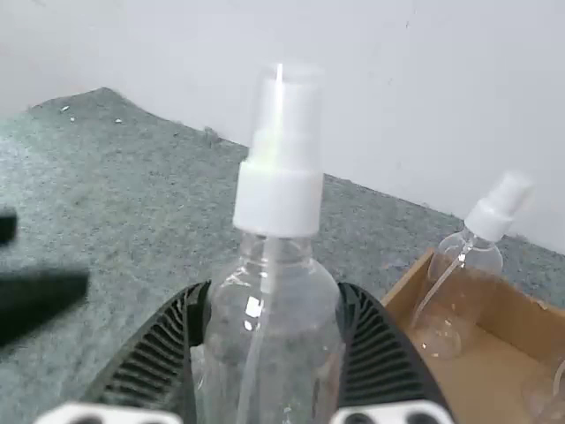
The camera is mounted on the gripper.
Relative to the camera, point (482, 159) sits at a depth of 52.5 cm.
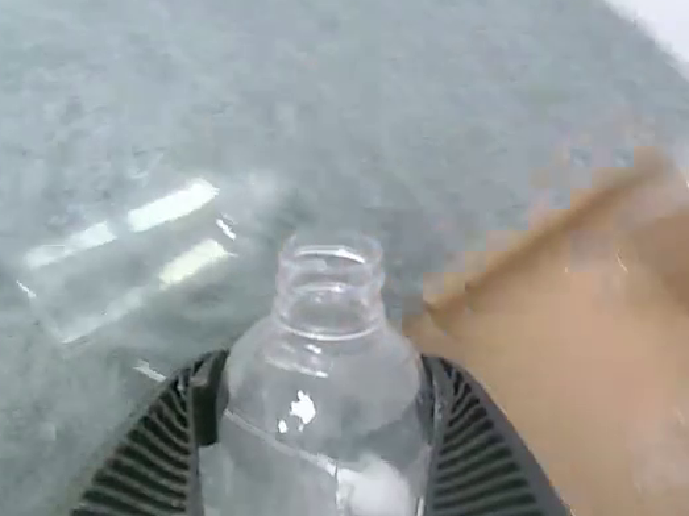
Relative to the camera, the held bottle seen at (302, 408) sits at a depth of 11.3 cm.
